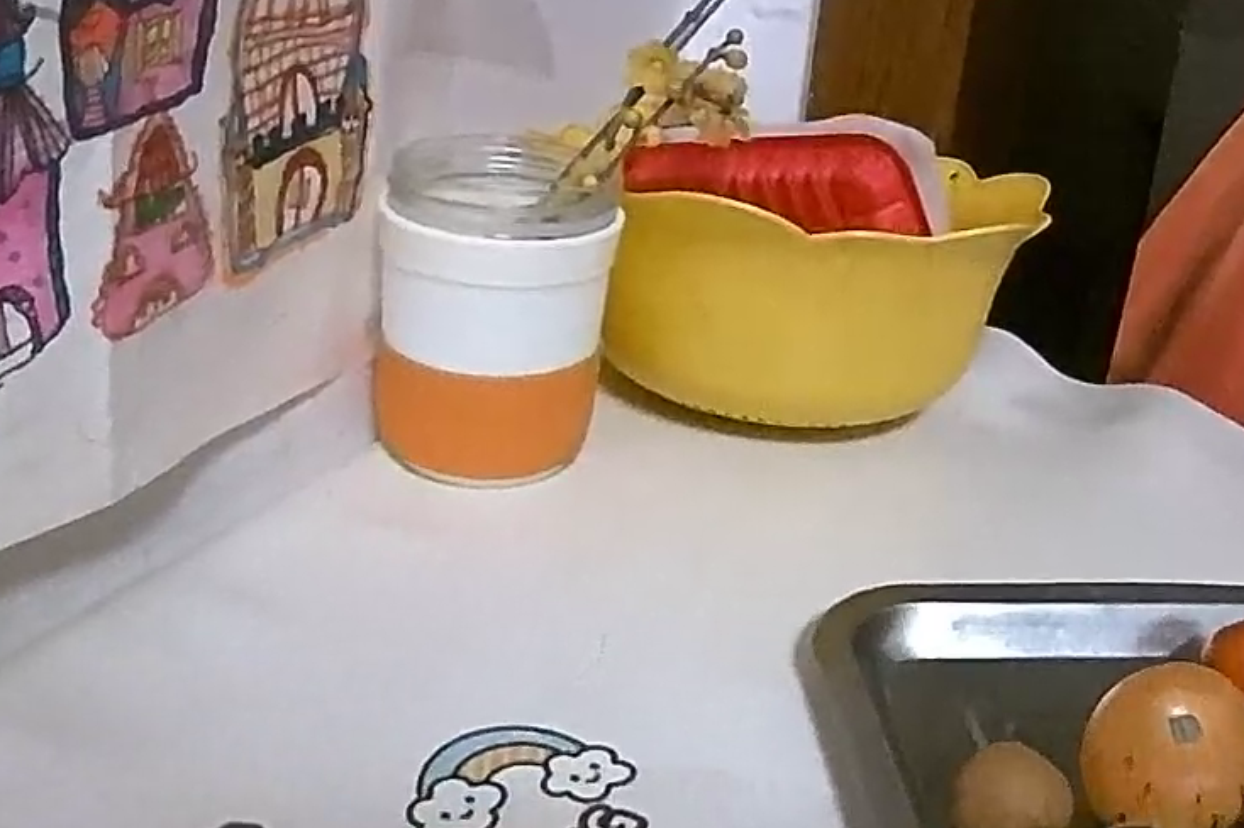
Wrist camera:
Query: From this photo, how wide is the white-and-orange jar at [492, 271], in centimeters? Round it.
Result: 8
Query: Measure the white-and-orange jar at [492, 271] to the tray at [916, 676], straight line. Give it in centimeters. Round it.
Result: 18
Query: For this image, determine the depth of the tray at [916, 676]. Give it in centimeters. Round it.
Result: 37
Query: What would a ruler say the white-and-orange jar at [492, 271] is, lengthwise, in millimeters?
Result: 123
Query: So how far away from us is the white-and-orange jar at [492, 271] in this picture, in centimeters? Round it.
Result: 40
